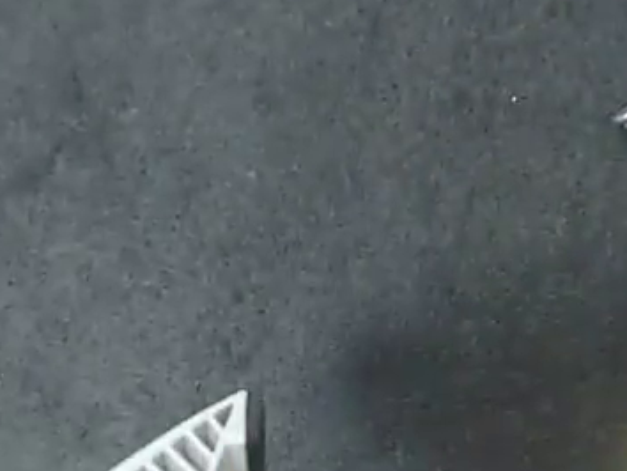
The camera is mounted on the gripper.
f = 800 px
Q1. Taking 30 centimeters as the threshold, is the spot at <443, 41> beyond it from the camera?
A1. no

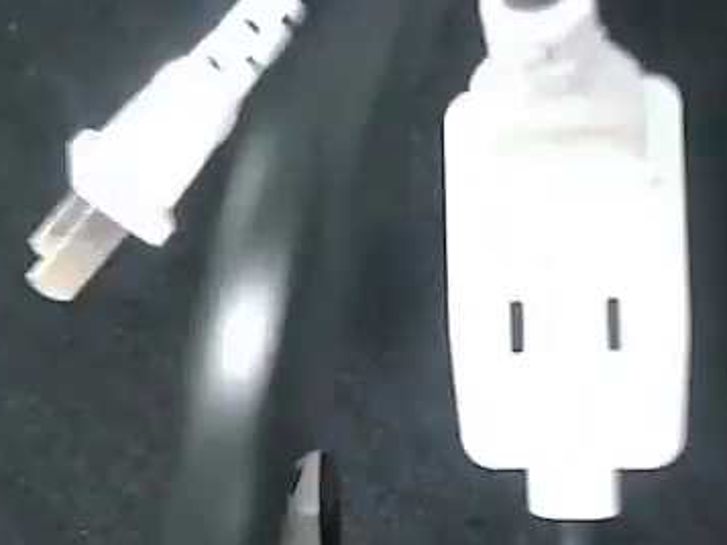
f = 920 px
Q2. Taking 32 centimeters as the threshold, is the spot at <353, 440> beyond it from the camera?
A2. no

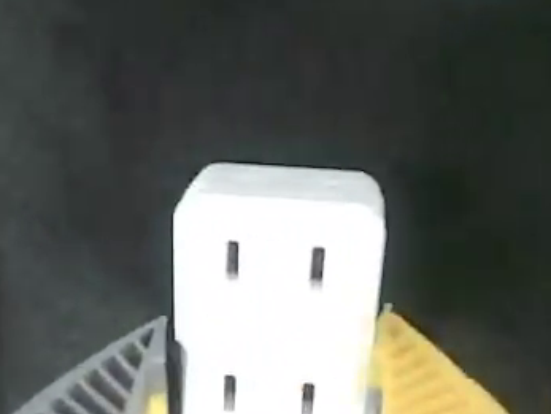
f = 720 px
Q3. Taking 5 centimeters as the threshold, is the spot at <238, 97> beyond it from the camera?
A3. yes

